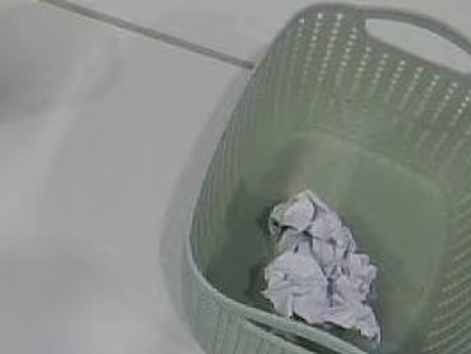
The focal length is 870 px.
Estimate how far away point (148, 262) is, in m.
0.49
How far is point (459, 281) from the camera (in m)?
0.48
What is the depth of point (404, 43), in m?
0.59
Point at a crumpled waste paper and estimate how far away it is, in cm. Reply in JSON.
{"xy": [322, 262], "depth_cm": 45.7}
